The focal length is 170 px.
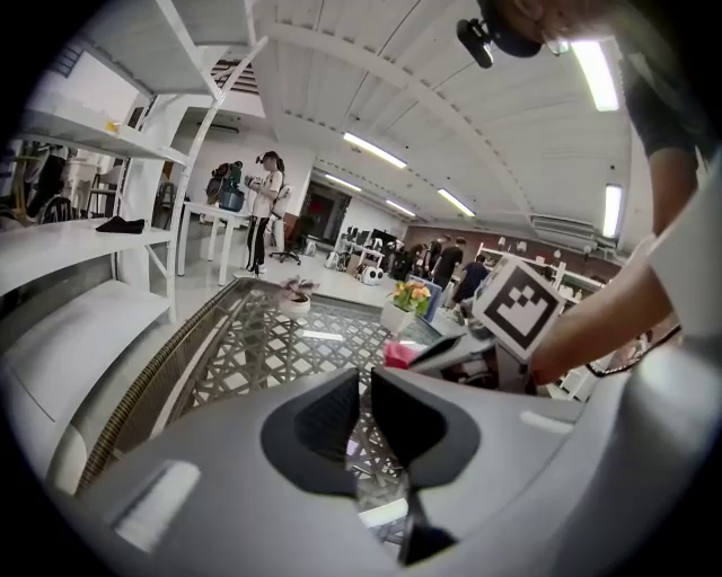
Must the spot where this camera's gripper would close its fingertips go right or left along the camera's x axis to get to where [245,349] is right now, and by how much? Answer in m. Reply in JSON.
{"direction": "left", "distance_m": 0.181}

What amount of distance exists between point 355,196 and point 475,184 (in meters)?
3.643

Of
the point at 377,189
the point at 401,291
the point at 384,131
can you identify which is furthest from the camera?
the point at 377,189

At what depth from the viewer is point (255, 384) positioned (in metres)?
0.171

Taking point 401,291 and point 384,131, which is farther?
point 384,131

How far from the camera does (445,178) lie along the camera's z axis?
122.27 inches

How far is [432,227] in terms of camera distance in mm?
5767

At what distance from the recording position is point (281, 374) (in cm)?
20.3

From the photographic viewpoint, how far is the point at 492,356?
0.125 meters

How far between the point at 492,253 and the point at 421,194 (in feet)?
8.261

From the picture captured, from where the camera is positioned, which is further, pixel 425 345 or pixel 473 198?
pixel 473 198

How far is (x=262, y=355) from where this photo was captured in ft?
0.720

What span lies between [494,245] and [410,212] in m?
2.855

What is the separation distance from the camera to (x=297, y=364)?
0.233m

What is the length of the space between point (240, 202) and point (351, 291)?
2.076 m

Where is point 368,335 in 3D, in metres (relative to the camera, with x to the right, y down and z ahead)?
(0.014, 0.115, 0.399)

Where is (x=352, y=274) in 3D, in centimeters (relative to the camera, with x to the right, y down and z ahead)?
(-24.5, -32.9, 419.7)

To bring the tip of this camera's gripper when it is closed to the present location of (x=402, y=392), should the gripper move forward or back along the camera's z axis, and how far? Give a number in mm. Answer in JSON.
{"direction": "back", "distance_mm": 32}

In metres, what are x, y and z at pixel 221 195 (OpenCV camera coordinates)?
(-1.488, -0.978, 1.357)

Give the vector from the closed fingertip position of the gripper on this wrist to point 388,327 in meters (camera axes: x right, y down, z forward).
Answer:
(0.060, 0.050, 0.319)

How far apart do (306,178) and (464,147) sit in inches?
144.93

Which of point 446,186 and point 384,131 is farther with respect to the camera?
point 446,186

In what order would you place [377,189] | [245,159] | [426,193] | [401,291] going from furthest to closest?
[377,189] > [426,193] > [245,159] > [401,291]

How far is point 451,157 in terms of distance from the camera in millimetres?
2326

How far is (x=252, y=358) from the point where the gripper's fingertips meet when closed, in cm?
19.5

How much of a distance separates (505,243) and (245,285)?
5.227 m

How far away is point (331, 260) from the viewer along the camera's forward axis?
4018 millimetres
